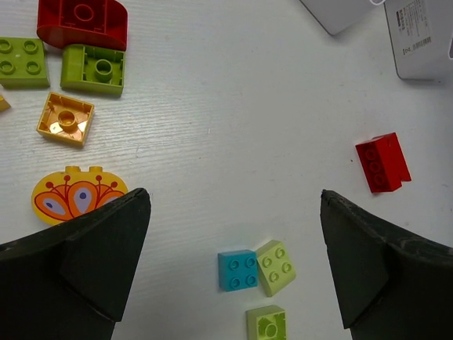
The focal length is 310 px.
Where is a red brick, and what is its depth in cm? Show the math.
Pixel: (382, 163)
Edge pixels: (374, 138), (393, 191)
Apparent size = √((393 - 374)² + (191 - 138)²) = 56 px
True size ≈ 6.6 cm
Depth = focal length · true size / apparent size = 310 · 6.6 / 56 = 36.5 cm
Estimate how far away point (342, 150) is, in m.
0.373
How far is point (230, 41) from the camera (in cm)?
32.5
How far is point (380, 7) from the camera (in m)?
0.436
